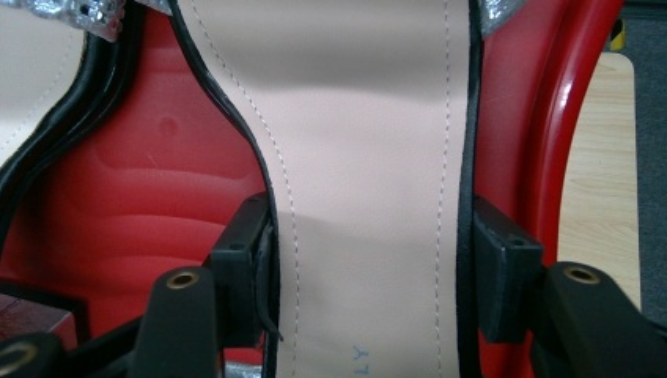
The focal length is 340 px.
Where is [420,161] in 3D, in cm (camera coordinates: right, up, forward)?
(1.8, 0.6, 7.1)

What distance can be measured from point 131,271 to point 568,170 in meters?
0.51

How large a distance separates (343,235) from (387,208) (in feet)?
0.04

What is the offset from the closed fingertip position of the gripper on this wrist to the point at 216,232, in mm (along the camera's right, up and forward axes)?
(-54, -10, 19)

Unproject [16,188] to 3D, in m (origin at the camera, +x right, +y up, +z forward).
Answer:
(-0.105, 0.000, 0.113)

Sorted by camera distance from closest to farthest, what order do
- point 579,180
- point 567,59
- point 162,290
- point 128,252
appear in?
1. point 162,290
2. point 567,59
3. point 128,252
4. point 579,180

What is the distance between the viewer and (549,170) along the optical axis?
0.10 meters

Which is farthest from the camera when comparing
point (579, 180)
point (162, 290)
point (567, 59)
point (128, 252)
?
point (579, 180)

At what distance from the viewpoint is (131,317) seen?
150mm

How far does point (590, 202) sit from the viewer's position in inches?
17.30

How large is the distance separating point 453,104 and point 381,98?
0.01m

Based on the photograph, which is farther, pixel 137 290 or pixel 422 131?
pixel 137 290

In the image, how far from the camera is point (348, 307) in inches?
2.88

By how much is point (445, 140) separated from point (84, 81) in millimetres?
109

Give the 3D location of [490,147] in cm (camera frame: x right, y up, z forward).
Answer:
(5.1, 1.3, 11.0)

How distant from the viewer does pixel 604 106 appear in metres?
0.46

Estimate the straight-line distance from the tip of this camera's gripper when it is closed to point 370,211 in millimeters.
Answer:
41

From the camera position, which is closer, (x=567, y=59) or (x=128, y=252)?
(x=567, y=59)

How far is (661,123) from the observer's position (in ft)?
3.46

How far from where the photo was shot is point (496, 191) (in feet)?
0.37

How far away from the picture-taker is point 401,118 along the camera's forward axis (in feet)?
0.23

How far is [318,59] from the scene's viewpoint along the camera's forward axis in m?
0.07

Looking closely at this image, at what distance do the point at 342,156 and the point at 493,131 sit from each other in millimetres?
62

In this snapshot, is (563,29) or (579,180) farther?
(579,180)

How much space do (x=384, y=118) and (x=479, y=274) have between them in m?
0.04

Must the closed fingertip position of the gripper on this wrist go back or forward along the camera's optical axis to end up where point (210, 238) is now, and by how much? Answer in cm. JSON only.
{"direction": "forward", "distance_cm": 2.0}

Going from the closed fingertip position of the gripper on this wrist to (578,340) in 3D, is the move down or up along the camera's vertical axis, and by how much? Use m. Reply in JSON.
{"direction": "down", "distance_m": 0.016}
